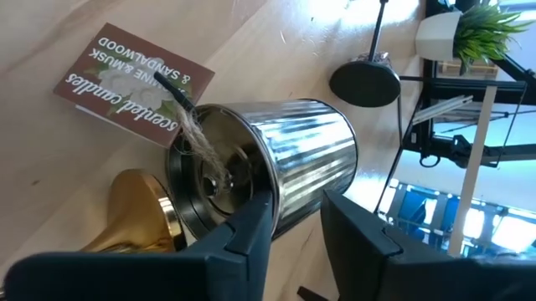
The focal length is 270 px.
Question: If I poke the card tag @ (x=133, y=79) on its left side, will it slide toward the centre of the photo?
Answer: Yes.

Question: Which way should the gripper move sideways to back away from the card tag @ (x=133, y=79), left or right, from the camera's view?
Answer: Right.

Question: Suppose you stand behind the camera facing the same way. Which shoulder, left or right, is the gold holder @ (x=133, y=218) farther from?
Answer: Right.

